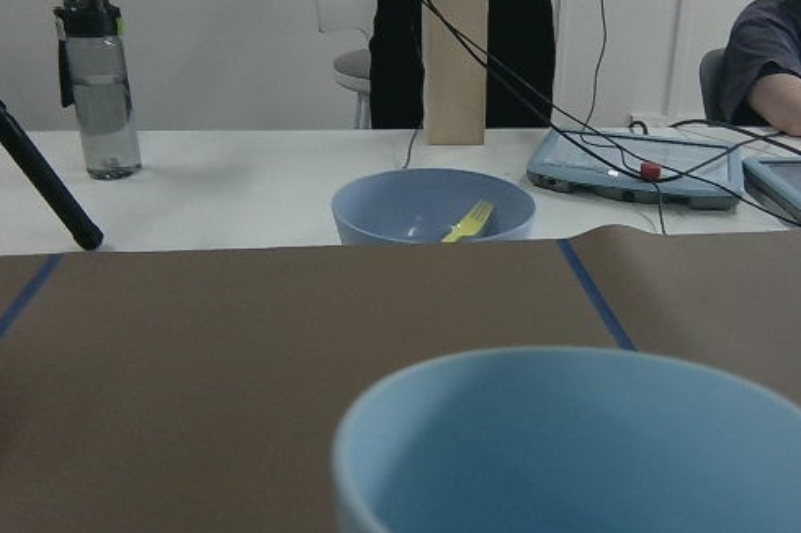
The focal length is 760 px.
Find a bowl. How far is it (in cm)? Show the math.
Position in the image: (412, 205)
Endpoints: (332, 206), (535, 206)
Apparent span = 535 - 332 = 203 px
True span ≈ 19.5 cm
Depth = focal length · true span / apparent span = 760 · 19.5 / 203 = 73.0 cm
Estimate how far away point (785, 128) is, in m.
1.357
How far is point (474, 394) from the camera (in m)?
0.167
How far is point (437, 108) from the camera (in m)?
1.186
